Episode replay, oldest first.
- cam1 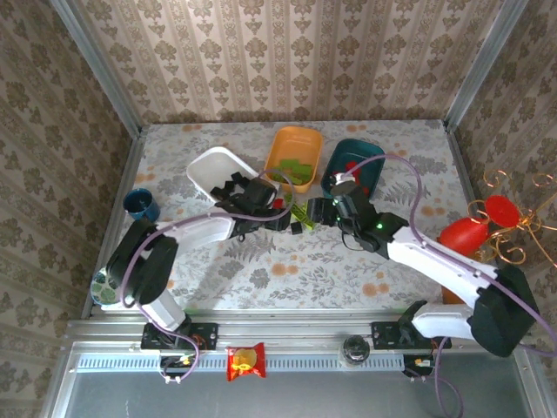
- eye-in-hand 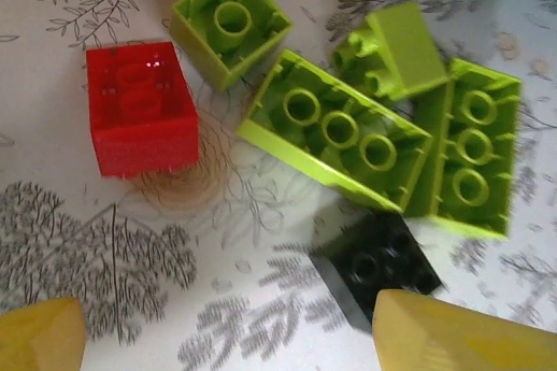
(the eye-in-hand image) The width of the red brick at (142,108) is 31 millimeters.
